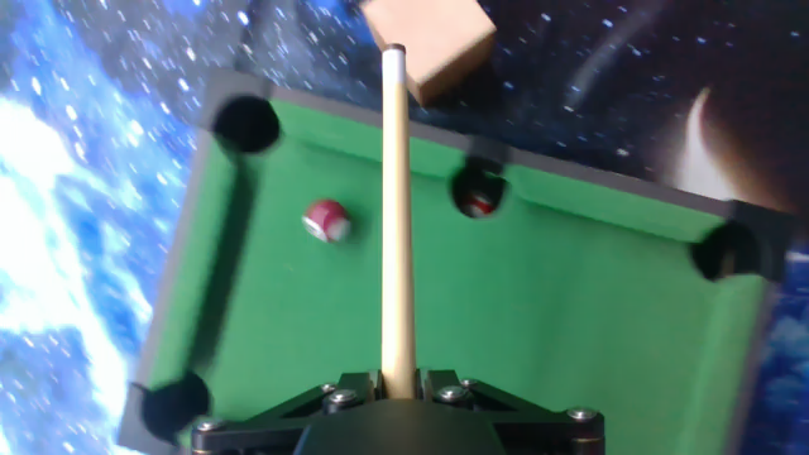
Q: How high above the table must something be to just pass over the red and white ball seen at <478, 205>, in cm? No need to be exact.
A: 3 cm
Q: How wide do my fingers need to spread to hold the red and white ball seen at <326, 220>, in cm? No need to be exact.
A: 3 cm
